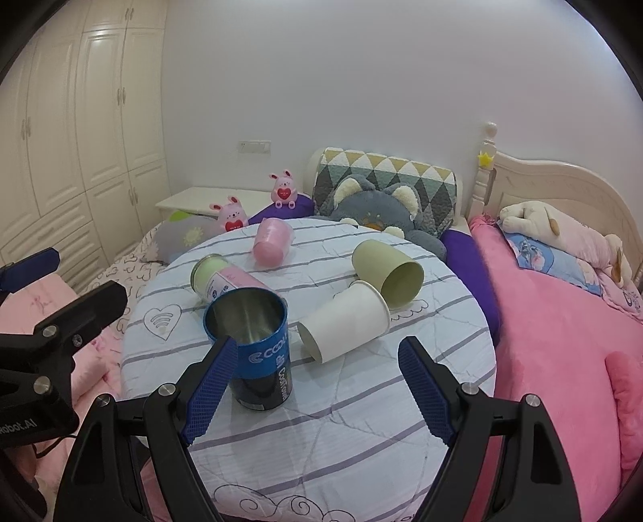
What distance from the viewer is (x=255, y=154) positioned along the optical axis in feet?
4.427

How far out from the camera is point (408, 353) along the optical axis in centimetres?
10.1

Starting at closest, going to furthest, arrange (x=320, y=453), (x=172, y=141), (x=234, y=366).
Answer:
1. (x=234, y=366)
2. (x=320, y=453)
3. (x=172, y=141)

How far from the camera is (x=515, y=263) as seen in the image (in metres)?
0.721

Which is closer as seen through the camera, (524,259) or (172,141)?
(524,259)

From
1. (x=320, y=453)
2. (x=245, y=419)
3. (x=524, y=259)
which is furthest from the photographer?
(x=524, y=259)

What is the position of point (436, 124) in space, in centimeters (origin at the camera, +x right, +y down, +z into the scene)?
(55.8, -70.3, 90.4)

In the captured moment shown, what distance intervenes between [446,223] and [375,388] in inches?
36.82

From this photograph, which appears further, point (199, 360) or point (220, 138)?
point (220, 138)

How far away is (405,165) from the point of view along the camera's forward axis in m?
1.013

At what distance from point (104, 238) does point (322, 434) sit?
195.3 centimetres

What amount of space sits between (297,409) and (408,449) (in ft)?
0.375

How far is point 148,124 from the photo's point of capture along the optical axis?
1318mm

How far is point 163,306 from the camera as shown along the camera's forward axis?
0.314 m

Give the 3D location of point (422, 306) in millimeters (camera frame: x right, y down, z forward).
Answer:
(156, 46, 342)

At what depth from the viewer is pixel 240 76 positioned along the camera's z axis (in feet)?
3.474

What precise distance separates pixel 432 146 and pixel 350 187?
481 mm

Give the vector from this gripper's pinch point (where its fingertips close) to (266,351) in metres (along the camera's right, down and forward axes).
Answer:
(-0.036, 0.017, 0.037)

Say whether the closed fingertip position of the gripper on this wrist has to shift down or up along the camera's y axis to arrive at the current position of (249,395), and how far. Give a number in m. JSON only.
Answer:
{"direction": "down", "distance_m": 0.068}

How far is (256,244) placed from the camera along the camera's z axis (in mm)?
390

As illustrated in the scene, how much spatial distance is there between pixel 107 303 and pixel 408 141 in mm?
1256

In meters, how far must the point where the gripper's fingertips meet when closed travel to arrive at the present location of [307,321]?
0.123

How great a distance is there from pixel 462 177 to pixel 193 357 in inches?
50.19

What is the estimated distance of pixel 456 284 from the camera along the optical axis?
39.1cm

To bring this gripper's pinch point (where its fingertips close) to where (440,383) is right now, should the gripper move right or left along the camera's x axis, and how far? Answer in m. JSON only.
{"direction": "right", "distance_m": 0.043}

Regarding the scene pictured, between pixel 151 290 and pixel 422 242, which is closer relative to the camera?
pixel 151 290

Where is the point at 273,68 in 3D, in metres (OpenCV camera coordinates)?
(-0.235, -1.127, 0.984)
